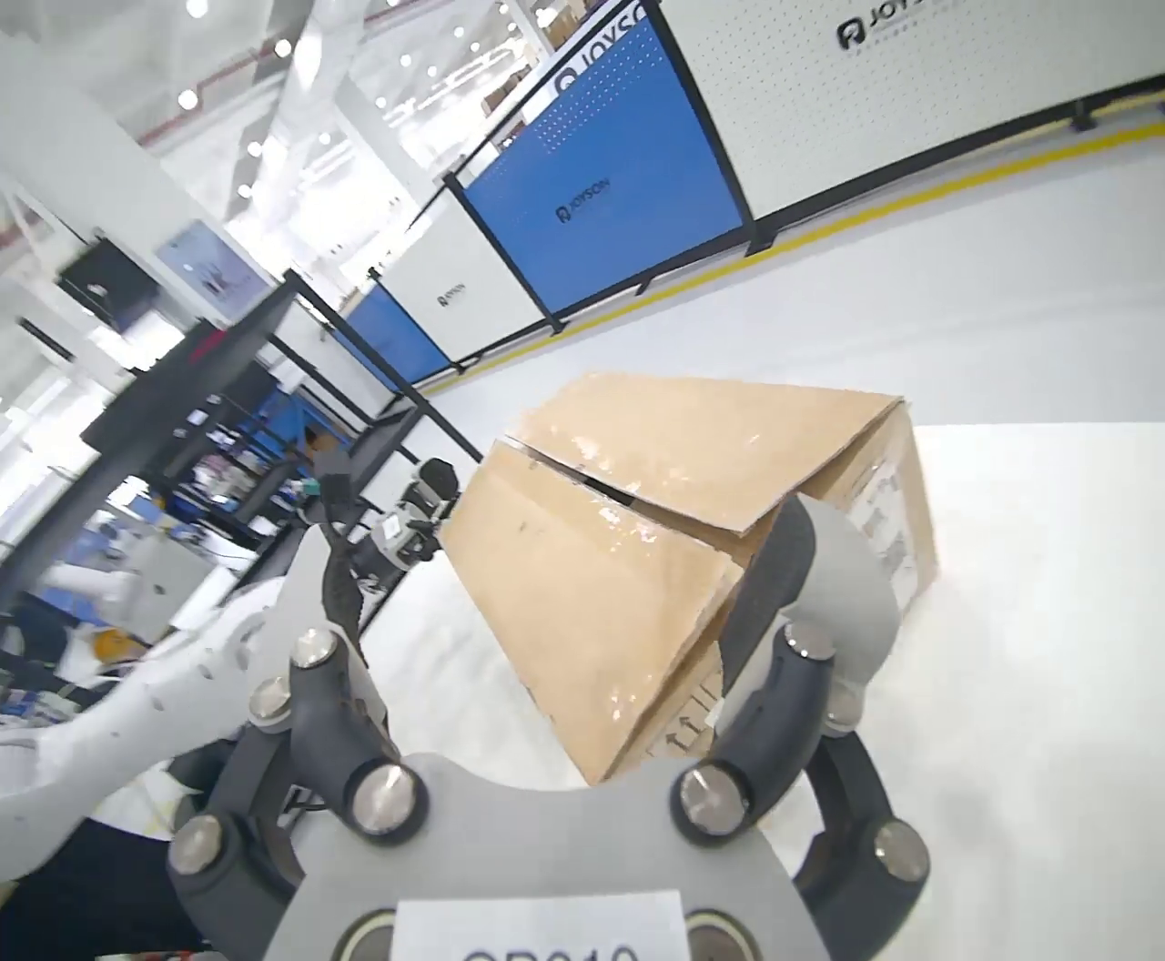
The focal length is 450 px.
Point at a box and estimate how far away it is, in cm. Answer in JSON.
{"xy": [604, 535], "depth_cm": 28.7}
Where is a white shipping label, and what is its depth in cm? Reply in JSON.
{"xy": [879, 509], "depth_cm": 24.0}
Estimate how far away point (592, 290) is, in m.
2.83
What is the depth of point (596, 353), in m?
2.51
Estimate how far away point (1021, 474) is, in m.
0.30
